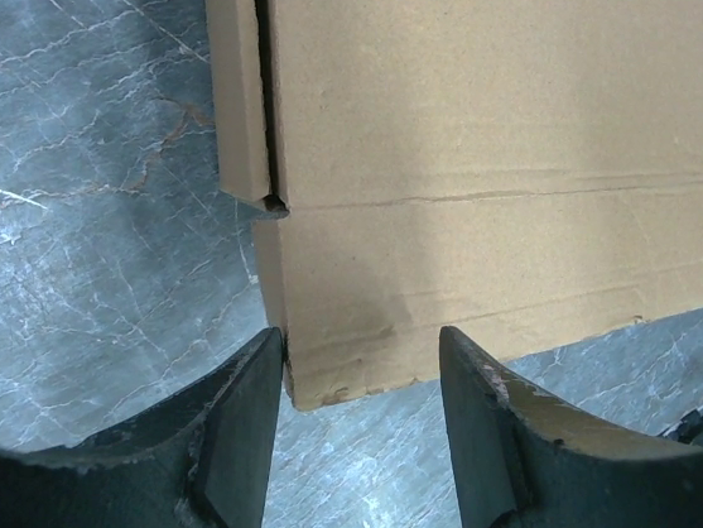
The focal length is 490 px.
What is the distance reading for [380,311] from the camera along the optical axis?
149mm

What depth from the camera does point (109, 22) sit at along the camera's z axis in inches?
6.82

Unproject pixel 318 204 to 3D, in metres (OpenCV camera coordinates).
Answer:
(-0.009, -0.016, 0.136)

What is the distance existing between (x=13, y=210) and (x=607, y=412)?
0.37 m

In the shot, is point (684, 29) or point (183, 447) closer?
point (183, 447)

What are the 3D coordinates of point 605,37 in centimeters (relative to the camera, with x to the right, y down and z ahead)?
(9.2, -8.2, 17.7)

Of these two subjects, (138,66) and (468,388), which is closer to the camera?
(468,388)

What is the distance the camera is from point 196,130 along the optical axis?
7.57 inches

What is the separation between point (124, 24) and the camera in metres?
0.17

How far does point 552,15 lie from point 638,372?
0.28m

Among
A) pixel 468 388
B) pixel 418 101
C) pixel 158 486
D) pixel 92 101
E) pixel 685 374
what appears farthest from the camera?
pixel 685 374

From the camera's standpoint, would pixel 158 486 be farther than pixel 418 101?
No

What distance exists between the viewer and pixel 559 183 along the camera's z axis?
0.17m

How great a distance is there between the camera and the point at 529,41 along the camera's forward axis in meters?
0.16

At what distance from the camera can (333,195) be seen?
0.450ft

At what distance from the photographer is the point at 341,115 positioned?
136 millimetres

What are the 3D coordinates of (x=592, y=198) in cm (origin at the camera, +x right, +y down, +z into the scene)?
(8.9, -2.4, 18.0)

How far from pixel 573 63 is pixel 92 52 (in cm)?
16.8

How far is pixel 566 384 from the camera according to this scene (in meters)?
0.32

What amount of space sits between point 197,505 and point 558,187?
5.97 inches

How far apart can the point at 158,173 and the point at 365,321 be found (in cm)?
10.3

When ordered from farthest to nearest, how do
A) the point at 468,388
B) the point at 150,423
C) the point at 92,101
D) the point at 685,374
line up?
the point at 685,374 > the point at 92,101 > the point at 468,388 > the point at 150,423

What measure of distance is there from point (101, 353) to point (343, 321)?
0.11 m
